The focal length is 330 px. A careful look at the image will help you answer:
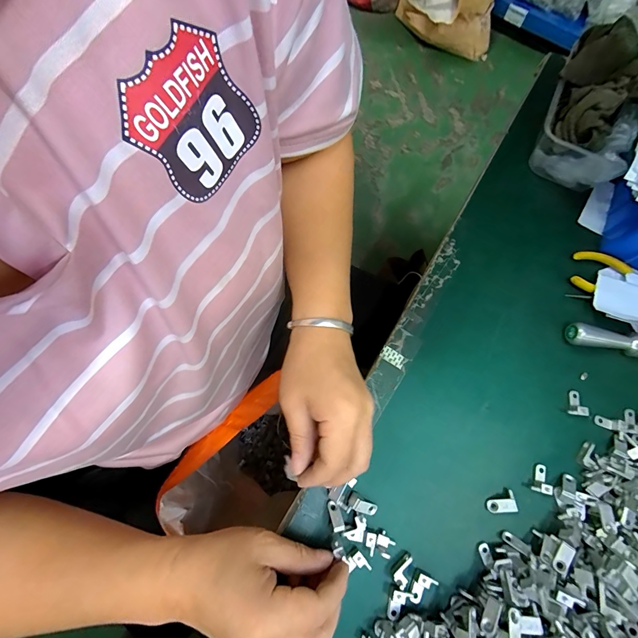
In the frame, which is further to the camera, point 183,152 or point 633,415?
point 633,415

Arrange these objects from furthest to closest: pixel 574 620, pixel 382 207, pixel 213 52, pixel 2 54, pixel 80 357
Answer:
pixel 382 207
pixel 574 620
pixel 80 357
pixel 213 52
pixel 2 54

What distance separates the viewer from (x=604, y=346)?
323 millimetres

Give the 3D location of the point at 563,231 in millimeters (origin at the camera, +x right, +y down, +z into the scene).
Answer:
(273, -98, 371)

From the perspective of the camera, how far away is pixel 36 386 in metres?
0.173

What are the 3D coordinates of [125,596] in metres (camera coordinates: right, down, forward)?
(-0.126, 0.180, 0.216)

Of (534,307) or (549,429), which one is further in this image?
(534,307)

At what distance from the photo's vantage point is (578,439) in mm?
308

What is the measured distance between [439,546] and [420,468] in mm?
61

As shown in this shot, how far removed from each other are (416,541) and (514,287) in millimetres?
265

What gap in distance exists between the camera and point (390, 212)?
4.095 feet

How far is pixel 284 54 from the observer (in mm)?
164

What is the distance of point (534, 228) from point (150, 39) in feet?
1.295

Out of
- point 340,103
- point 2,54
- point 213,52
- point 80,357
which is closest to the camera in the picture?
point 2,54

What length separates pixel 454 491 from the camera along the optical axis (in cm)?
29.7

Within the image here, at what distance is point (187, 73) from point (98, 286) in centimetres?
10.9

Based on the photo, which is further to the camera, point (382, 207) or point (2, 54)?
point (382, 207)

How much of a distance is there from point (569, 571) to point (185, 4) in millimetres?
417

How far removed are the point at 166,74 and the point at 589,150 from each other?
0.395 metres

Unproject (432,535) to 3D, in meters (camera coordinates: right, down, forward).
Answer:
(0.097, 0.185, 0.283)

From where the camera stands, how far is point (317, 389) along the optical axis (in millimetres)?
230

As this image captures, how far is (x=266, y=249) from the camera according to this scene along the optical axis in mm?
240

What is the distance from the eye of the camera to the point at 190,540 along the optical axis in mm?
240
